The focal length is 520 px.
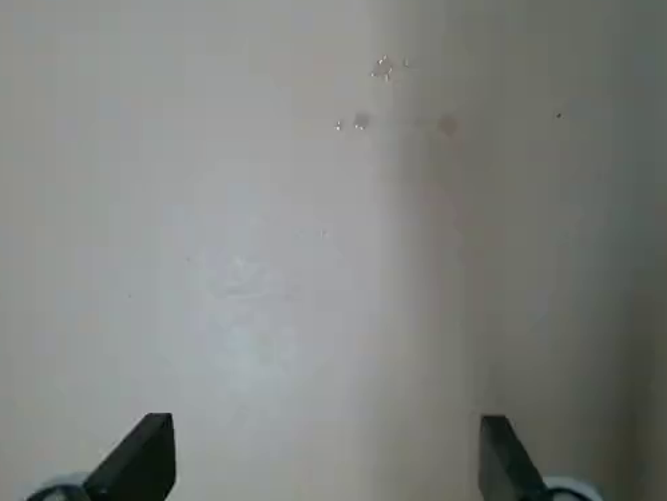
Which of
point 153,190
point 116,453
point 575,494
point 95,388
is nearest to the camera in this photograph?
point 575,494

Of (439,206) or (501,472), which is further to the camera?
(439,206)

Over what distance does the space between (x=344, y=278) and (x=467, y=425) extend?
21.3 centimetres

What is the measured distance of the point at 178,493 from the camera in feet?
1.927

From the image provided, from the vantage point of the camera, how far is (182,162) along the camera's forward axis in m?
0.523

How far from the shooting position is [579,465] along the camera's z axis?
1.847 ft

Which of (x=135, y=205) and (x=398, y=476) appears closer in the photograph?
(x=135, y=205)

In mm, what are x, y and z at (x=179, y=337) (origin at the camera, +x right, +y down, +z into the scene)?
(-162, 92, 555)

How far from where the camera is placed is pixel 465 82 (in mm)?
498

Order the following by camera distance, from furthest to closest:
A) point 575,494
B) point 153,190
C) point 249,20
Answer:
point 153,190 → point 249,20 → point 575,494

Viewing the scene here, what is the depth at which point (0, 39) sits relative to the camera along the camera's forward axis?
0.509 meters

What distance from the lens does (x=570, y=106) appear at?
0.497 m

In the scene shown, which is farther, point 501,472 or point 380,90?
point 380,90

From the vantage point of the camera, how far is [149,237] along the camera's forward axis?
0.537 meters

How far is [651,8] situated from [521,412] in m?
0.426

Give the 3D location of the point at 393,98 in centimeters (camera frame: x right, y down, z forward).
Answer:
(5.9, -14.8, 50.3)

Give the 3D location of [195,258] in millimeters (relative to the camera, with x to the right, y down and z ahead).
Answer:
(-141, 8, 539)

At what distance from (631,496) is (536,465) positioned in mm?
118

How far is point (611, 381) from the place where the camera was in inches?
21.44

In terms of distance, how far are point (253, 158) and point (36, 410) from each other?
36.6 cm

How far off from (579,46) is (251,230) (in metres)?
0.367

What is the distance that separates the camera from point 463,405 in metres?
0.556

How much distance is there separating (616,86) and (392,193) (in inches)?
9.53
